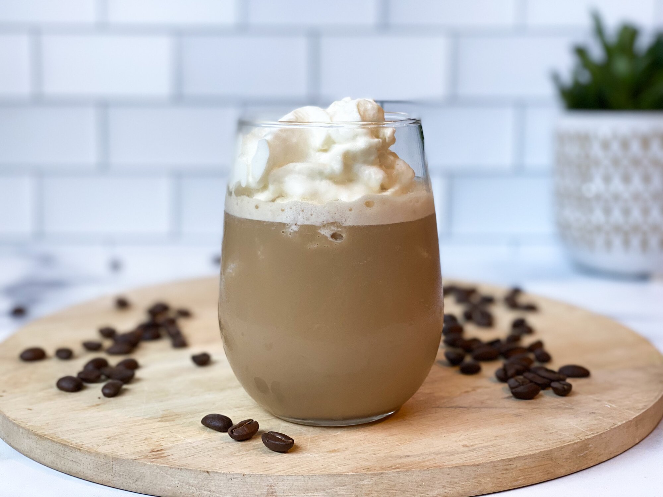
- I need the width of the beige blended coffee drink. Use centimeters.
- 7.8 cm
- Can u tell how long the glass rim is
Use centimeters.
- 6.5 cm
- Work out how far the beige blended coffee drink is from the camera's viewpoint. Use centimeters.
- 39.3 cm
